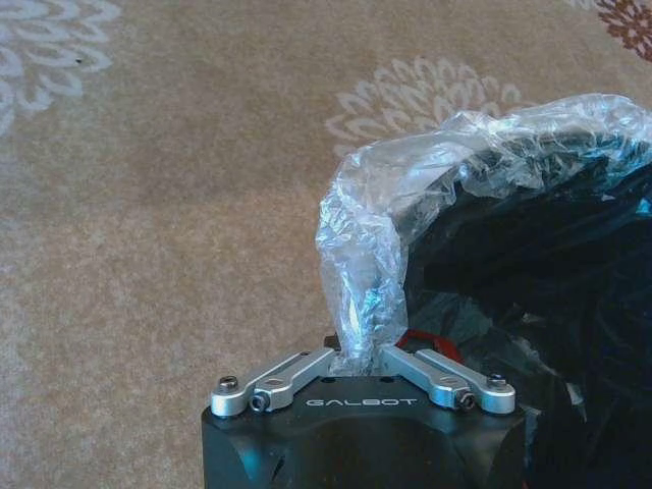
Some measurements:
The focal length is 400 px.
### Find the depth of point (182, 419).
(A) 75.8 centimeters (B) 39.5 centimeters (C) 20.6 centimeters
(B)

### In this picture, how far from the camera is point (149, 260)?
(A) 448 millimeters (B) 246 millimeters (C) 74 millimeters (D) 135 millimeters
(A)

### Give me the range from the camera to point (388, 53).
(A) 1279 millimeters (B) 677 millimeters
(B)

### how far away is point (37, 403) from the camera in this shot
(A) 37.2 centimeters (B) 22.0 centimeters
(A)

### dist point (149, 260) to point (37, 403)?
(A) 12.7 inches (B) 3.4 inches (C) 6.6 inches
(C)

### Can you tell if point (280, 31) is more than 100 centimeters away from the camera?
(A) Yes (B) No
(B)

